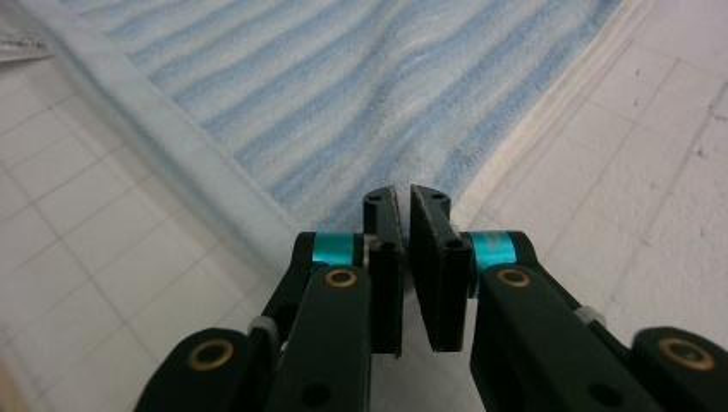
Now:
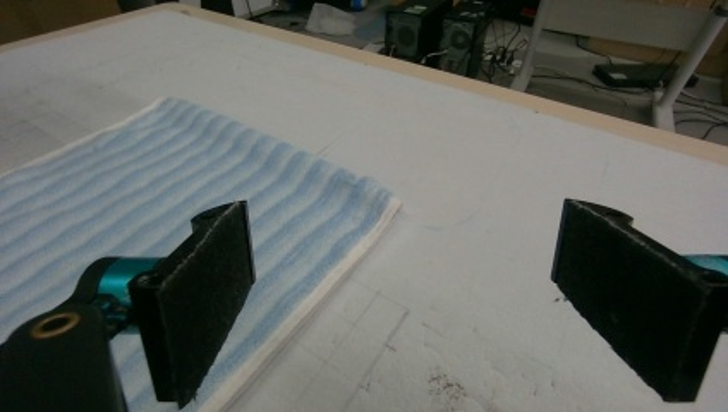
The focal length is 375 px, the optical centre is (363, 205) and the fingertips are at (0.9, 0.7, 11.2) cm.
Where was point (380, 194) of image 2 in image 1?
out of view
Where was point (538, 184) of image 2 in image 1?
out of view
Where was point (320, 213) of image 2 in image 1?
out of view
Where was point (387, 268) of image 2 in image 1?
[677, 35]
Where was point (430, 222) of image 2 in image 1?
out of view
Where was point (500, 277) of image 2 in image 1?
out of view
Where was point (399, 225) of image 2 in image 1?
out of view
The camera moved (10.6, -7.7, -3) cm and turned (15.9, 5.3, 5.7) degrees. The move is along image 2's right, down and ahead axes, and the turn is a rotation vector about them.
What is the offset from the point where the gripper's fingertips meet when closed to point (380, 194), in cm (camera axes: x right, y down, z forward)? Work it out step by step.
Match in image 1: out of view, so can't triangulate
Estimated depth ≈ 25.6 cm
Right of the camera = (x - centre x) · depth / focal length = (380 - 363) · 25.6 / 375 = 1.2 cm
Down from the camera = (y - centre y) · depth / focal length = (194 - 205) · 25.6 / 375 = -0.8 cm
Offset = (right, down, depth) - fingertips = (1.2, -0.8, 25.6) - (0.9, 0.7, 11.2) = (0.3, -1.5, 14.4) cm
If I closed now, would that point be between the fingertips? no
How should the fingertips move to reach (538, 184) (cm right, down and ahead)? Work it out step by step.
Match in image 1: out of view, so can't triangulate
Estimated depth ≈ 28.3 cm
Right of the camera = (x - centre x) · depth / focal length = (538 - 363) · 28.3 / 375 = 13.2 cm
Down from the camera = (y - centre y) · depth / focal length = (184 - 205) · 28.3 / 375 = -1.6 cm
Offset = (right, down, depth) - fingertips = (13.2, -1.6, 28.3) - (0.9, 0.7, 11.2) = (12.3, -2.3, 17.1) cm
If I closed now, would that point be between the fingertips? no
